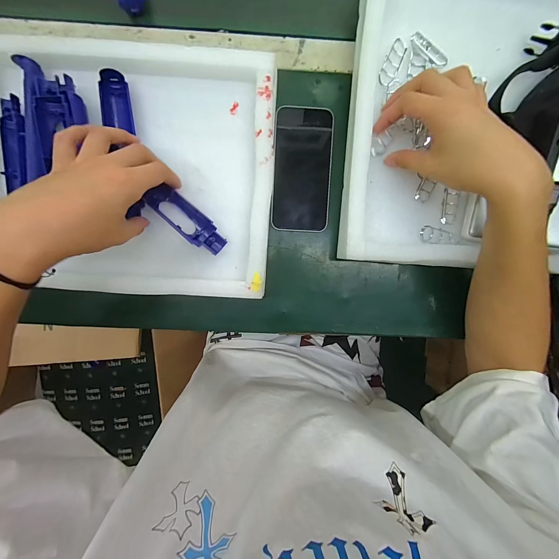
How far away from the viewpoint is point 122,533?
21.7 centimetres

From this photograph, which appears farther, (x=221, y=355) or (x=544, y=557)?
(x=221, y=355)

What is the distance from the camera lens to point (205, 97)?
0.344 meters

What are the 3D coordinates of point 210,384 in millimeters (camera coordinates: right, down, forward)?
(-110, 168, 442)

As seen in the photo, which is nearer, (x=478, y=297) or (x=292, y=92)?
(x=478, y=297)

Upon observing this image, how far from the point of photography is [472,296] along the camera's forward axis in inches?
13.24

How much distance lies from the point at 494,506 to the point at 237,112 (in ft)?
1.584

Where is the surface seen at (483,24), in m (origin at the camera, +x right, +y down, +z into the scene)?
(0.247, -0.308, 0.334)

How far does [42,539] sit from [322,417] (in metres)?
0.284

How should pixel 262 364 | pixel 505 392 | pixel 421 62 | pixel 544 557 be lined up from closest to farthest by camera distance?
pixel 544 557
pixel 505 392
pixel 421 62
pixel 262 364

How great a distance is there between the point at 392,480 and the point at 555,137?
398 millimetres

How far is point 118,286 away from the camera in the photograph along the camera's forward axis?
337 mm

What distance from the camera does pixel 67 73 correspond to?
0.323 m

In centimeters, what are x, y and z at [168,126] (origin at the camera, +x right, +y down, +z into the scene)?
(-13.9, -19.1, 34.4)

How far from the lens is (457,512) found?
0.234 m

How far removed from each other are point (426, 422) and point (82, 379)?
33.52 inches

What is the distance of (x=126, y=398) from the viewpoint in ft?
2.572

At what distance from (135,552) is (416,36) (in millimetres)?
573

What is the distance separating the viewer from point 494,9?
328mm

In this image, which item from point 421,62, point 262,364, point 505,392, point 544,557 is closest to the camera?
point 544,557

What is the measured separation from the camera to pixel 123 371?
2.546 feet

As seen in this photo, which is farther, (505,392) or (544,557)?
(505,392)

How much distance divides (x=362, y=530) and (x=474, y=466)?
0.139 m
